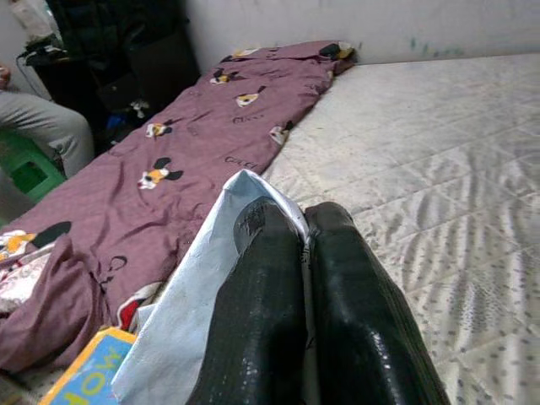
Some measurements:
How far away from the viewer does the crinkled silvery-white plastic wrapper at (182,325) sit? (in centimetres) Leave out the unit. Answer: 9.2
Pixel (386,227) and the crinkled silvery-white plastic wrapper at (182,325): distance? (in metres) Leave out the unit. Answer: 0.551
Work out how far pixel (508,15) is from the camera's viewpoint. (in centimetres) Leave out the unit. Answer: 101.2
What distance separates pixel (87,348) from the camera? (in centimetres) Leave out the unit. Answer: 52.3
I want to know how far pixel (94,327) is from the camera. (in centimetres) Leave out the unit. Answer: 54.5
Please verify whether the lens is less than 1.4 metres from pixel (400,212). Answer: Yes
